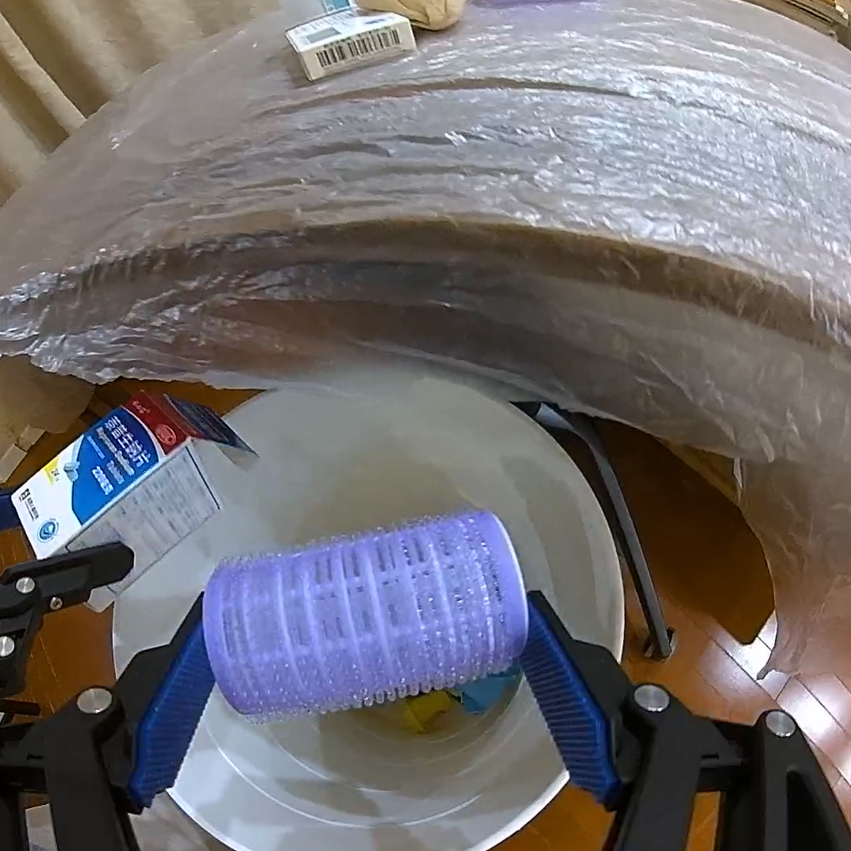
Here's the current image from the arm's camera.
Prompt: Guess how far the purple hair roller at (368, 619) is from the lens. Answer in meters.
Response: roughly 0.096 m

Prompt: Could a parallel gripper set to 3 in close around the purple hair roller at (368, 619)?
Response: yes

